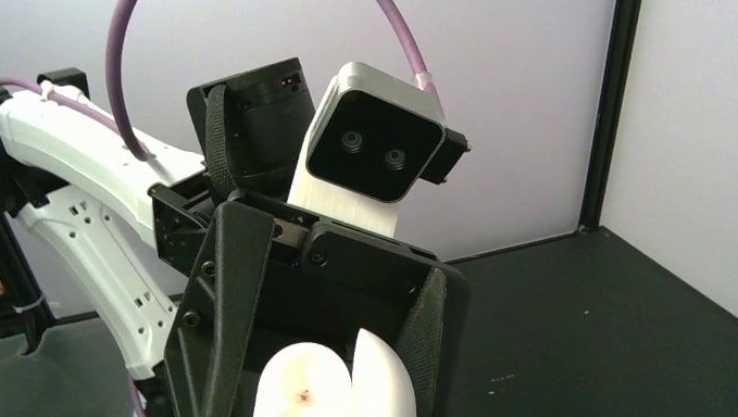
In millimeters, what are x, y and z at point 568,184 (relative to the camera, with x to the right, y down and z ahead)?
(400, -49, 928)

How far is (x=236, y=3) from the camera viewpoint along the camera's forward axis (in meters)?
0.627

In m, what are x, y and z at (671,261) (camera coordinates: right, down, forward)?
(0.519, 0.091, 0.790)

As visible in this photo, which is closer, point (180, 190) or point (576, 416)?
point (180, 190)

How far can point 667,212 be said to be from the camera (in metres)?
0.780

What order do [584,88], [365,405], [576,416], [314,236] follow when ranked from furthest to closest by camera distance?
[584,88] → [576,416] → [314,236] → [365,405]

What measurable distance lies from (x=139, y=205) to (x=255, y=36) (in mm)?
407

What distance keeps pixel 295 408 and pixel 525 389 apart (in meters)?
0.555

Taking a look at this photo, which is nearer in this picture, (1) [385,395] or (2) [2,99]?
(1) [385,395]

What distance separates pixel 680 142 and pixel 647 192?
0.372 ft

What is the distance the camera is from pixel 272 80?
0.234 metres

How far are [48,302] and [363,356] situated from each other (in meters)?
0.808

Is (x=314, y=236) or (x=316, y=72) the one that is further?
(x=316, y=72)

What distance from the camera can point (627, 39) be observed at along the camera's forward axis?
791 millimetres

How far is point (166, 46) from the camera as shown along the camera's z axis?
0.626 m

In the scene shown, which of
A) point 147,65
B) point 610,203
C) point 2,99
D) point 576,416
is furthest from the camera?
point 610,203

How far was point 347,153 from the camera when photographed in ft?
0.586

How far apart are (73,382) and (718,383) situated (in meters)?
0.848

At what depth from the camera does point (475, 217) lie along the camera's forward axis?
2.935 feet

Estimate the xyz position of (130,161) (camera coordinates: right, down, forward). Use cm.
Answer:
(-16.7, -3.3, 33.3)

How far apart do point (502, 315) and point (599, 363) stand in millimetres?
148

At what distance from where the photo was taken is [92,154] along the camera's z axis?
13.42 inches

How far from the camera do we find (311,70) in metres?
0.692
